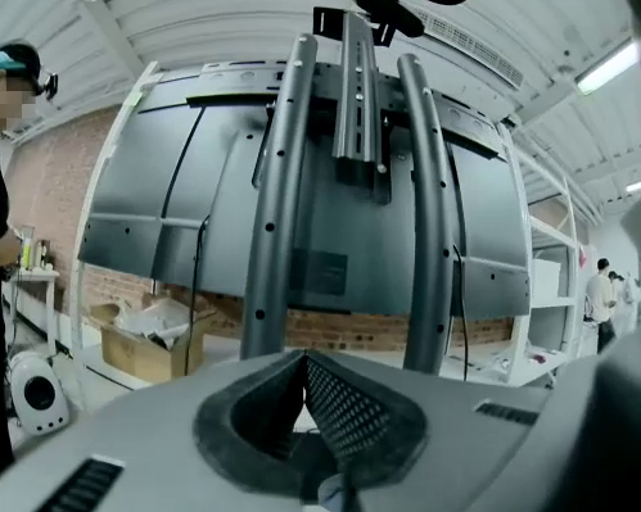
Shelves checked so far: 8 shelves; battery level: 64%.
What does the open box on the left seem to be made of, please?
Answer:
Cardboard
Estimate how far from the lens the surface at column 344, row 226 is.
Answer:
about 0.301 m
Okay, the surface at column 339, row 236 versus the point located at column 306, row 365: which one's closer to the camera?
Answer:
the point located at column 306, row 365
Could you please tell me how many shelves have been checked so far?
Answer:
8 shelves
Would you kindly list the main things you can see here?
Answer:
Large screen's back, metal posts, open box, shelving, people, ceiling light
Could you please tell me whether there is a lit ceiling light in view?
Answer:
Yes, a bright light is on at the upper right.
